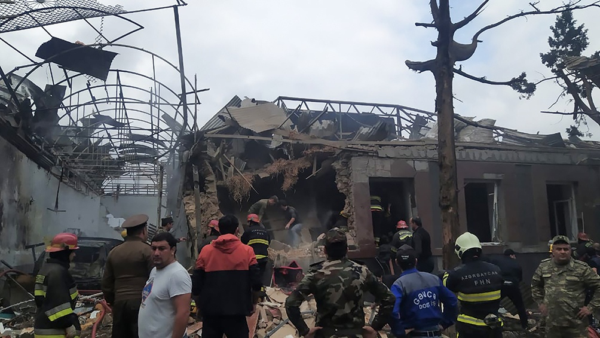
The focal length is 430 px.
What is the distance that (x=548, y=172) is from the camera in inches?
472

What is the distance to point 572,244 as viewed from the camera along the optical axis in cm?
1180

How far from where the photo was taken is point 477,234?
1453cm

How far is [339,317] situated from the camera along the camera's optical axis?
3336 millimetres

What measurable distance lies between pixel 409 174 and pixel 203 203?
509 cm

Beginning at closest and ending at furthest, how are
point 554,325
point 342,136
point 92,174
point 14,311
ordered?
point 554,325 → point 14,311 → point 342,136 → point 92,174

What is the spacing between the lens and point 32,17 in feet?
26.6

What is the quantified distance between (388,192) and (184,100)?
5.99m

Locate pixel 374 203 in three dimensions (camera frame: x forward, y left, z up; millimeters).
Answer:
(10492, -1817, -846)

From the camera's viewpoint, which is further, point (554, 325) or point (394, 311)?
point (554, 325)

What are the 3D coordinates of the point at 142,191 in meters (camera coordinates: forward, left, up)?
(28.16, 10.32, -1.49)

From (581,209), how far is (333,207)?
6.96m

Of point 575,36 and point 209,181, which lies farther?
point 575,36

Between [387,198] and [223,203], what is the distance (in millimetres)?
4629

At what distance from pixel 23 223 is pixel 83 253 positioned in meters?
3.28

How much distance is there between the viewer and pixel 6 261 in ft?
35.3

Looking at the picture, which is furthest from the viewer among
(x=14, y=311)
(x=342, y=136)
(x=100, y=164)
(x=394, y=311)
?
(x=100, y=164)

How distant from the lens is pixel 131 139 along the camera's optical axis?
11.9m

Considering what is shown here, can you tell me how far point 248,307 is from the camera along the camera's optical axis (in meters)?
4.20

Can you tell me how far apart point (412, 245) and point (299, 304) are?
4602 mm

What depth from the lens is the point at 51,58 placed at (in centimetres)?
938

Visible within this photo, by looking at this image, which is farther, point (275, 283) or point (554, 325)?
point (275, 283)

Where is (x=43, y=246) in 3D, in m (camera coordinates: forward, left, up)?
(13.80, 8.25, -2.48)
